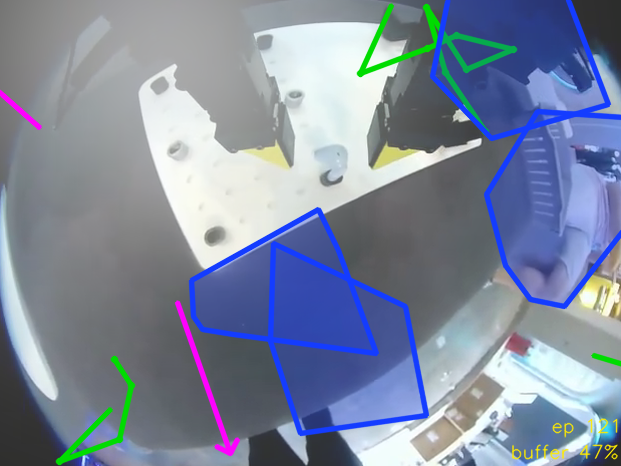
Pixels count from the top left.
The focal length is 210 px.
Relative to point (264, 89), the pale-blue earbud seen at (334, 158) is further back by 1.2 in.
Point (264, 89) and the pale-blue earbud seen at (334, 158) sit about 1.9 in from each other.
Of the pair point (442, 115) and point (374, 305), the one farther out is point (374, 305).
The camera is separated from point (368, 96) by 5.2 in.
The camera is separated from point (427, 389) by 55.0 in.
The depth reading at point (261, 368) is 5.8 in.
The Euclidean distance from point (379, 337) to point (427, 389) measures 84.5 in.
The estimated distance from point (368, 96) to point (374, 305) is 6.6 in.
